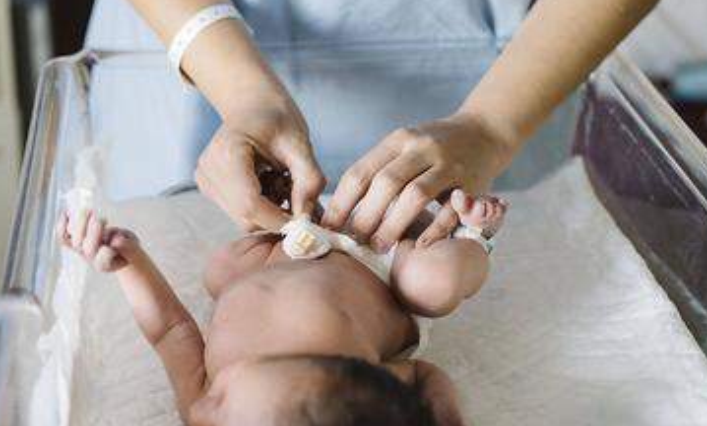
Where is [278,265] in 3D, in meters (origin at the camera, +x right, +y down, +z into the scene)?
(-0.06, 0.04, 1.04)

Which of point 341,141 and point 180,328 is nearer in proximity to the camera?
point 180,328

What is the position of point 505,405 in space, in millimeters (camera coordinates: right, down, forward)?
(115, 146, 993)

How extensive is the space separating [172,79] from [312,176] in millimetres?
262

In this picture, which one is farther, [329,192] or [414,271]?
[329,192]

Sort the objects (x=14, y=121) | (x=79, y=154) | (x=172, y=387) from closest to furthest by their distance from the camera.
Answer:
(x=172, y=387) < (x=79, y=154) < (x=14, y=121)

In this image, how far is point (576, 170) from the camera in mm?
1292

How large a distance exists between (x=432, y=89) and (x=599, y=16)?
18cm

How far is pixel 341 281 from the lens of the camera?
1.01 m

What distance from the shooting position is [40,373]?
90 cm

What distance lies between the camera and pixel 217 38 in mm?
1045

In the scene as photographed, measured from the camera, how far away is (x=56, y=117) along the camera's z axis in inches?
42.7

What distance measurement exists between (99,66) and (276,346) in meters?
0.38

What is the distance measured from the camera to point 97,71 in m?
1.19

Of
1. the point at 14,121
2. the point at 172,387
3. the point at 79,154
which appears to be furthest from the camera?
the point at 14,121

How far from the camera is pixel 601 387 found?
3.31 feet

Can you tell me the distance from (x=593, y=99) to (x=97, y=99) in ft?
1.61

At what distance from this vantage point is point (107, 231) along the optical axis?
3.16ft

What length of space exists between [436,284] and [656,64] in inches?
57.5

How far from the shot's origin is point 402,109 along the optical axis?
1.22 meters

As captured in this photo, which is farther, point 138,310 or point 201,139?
point 201,139

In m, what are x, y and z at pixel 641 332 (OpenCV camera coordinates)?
(0.23, 0.10, 1.07)

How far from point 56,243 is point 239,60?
20cm
